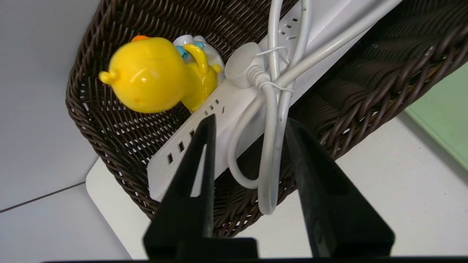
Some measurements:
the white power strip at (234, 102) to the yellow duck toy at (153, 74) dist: 5.8 cm.
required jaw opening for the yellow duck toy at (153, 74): 7.2 cm.
